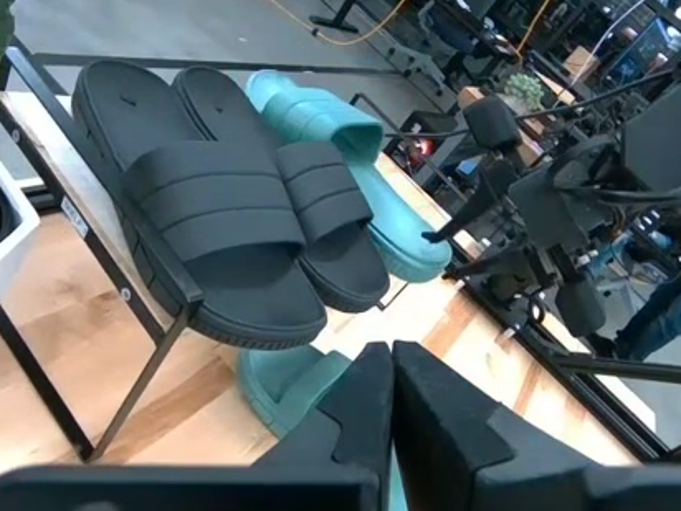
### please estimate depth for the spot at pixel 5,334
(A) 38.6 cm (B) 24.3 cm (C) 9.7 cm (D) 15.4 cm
(A) 38.6 cm

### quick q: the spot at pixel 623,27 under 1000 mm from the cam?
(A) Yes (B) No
(B) No

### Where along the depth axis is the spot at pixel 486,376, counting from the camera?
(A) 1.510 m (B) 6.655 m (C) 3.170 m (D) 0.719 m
(D) 0.719 m

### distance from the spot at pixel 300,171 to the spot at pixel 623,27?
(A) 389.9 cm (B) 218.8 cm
(A) 389.9 cm

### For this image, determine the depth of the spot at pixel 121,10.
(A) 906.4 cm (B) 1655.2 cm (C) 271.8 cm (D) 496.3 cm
(C) 271.8 cm

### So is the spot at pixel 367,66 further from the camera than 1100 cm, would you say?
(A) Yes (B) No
(B) No

